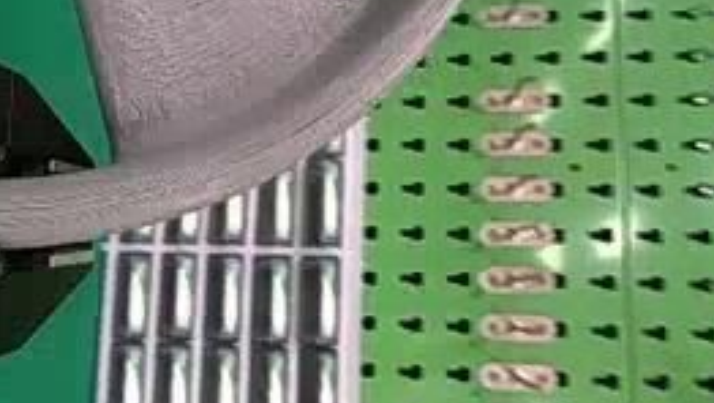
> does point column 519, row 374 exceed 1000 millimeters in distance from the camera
No
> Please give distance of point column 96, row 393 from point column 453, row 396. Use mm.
~346 millimeters
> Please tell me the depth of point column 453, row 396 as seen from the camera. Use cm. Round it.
~61 centimeters
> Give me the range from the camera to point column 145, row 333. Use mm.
~494 millimeters
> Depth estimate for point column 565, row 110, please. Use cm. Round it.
~65 centimeters
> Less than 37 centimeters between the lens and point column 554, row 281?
No
